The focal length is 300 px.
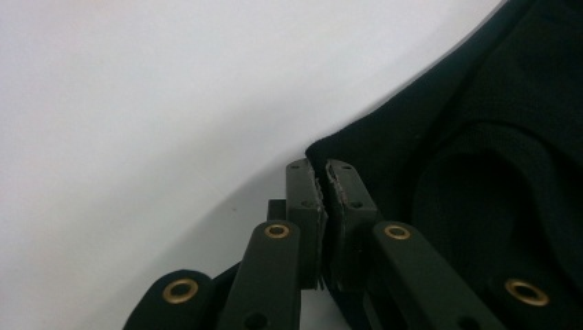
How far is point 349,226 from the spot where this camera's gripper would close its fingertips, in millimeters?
35

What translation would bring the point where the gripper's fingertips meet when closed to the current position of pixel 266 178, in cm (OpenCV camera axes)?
(-2.3, -0.1, 3.9)

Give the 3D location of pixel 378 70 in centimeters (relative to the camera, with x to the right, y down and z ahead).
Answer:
(5.4, -5.8, 18.3)

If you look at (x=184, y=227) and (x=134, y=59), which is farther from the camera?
(x=134, y=59)

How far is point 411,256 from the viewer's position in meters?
0.06

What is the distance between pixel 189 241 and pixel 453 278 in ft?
0.37

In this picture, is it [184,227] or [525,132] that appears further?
[525,132]

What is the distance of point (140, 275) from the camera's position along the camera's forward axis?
0.13 meters

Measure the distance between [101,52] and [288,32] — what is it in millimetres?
115

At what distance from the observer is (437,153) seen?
0.523ft

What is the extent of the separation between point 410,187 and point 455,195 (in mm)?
22

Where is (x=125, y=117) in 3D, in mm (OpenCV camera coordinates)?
(-90, -26, 162)

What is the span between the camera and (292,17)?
197 mm

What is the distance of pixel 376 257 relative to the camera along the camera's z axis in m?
0.07

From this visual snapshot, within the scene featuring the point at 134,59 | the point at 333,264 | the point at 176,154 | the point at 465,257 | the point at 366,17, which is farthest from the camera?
the point at 366,17

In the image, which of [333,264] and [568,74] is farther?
[568,74]

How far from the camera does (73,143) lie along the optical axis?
155mm

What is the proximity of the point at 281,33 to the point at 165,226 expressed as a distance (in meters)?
0.14

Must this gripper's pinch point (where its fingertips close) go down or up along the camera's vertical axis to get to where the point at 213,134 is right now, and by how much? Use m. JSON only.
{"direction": "up", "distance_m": 0.024}

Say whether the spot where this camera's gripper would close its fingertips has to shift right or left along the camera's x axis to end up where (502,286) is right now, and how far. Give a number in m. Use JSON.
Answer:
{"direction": "right", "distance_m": 0.032}

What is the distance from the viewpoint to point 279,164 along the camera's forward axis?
15.6 centimetres

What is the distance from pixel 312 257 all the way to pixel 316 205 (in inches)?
0.56

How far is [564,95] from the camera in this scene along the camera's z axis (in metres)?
0.18

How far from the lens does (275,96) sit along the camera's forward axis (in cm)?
17.2

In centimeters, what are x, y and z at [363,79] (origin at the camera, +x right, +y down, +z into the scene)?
(4.4, -5.2, 18.0)

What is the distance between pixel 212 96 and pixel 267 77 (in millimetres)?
34

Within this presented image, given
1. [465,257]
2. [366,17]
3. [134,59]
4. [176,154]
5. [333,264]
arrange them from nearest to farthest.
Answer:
[333,264]
[465,257]
[176,154]
[134,59]
[366,17]
